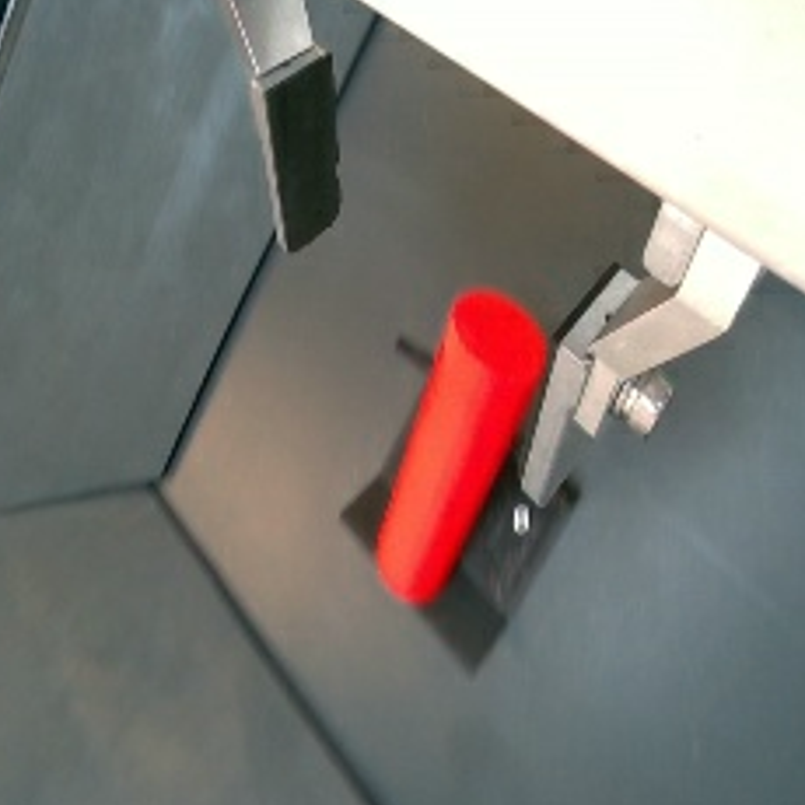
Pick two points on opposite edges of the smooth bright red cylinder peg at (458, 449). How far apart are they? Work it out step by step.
True size ≈ 5.1 cm
Edge pixels: (410, 433), (503, 464)
Size in pixels = √((503 - 410)² + (464 - 433)²) = 98 px
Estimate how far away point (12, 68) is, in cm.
38.7
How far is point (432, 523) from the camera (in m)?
0.31
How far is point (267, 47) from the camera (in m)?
0.14
